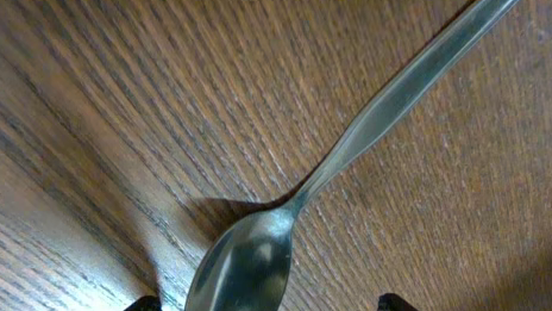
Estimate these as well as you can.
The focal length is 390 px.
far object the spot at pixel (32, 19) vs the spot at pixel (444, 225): spot at pixel (444, 225)
